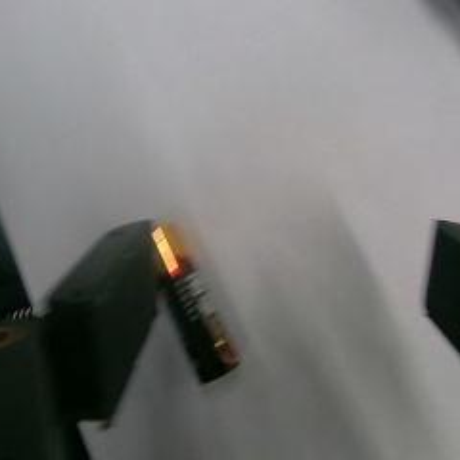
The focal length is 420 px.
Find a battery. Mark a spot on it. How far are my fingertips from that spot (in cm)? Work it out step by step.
Where the fingertips would meet: pixel (285, 253), depth ≈ 11.2 cm
Battery: pixel (209, 349), depth ≈ 12.7 cm
Forward = object depth - fingertip depth = 12.7 - 11.2 = 1.5 cm
Right of the fingertips ≈ -2.2 cm
Down from the fingertips ≈ 3.0 cm
Straight-line distance = sqrt(forward^2 + right^2 + down^2) = sqrt(1.5^2 + (-2.2)^2 + 3.0^2) = 4.0 cm
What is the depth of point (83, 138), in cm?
14.5
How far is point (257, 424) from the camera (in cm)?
13.4
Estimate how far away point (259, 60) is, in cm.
14.5
